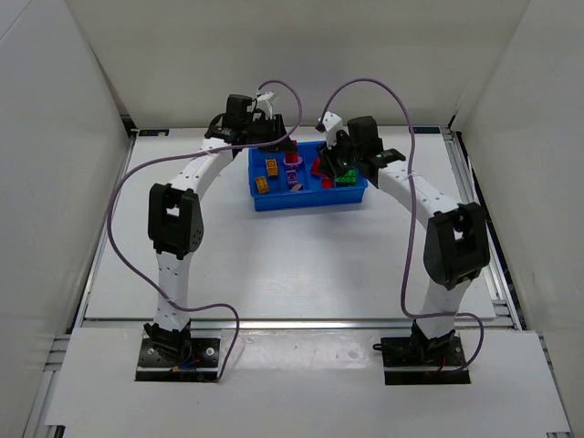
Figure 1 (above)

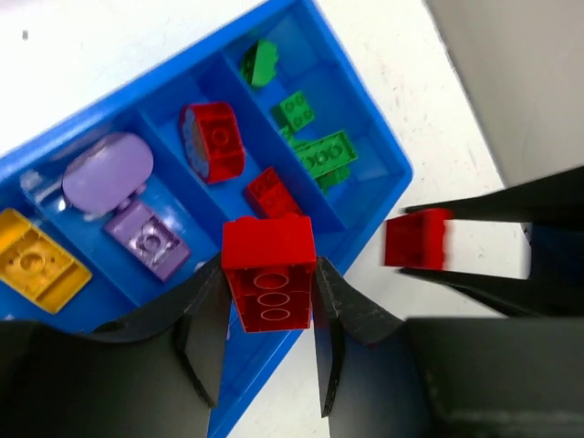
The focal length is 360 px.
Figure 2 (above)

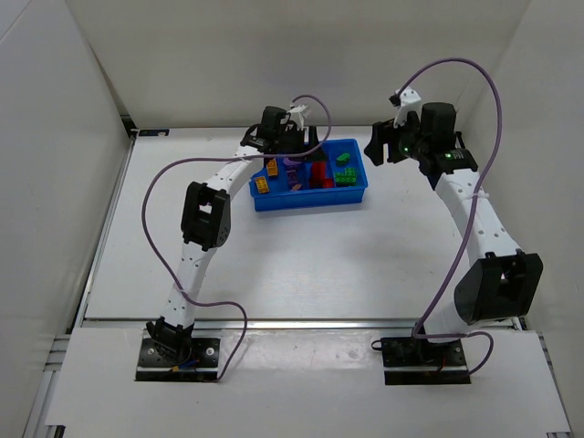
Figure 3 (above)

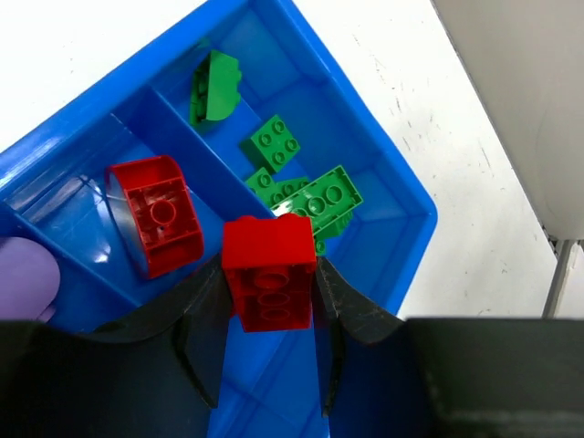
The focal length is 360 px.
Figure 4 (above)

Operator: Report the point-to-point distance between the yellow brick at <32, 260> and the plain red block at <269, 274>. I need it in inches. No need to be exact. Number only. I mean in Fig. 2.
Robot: 6
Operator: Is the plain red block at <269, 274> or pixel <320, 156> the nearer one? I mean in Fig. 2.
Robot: plain red block at <269, 274>
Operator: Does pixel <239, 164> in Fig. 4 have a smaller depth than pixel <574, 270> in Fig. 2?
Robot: no
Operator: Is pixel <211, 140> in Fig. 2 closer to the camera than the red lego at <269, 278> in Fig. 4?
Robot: no
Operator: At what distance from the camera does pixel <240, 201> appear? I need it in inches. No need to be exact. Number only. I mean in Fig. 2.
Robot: 13
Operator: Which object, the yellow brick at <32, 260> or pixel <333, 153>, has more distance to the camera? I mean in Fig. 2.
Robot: pixel <333, 153>
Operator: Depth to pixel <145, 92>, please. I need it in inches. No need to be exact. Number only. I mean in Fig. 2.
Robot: 8
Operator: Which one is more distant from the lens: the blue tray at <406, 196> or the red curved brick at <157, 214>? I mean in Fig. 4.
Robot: blue tray
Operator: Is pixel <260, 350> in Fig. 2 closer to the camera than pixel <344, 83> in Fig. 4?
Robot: no
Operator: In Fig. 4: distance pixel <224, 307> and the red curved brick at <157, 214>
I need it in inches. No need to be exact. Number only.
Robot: 3
